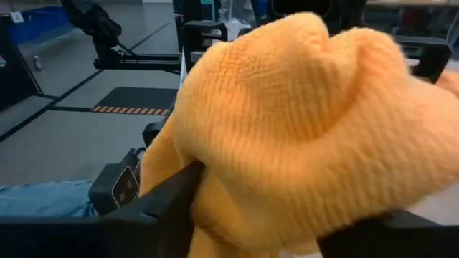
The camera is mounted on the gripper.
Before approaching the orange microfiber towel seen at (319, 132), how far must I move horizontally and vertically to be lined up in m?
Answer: right: 0.015 m, up: 0.032 m
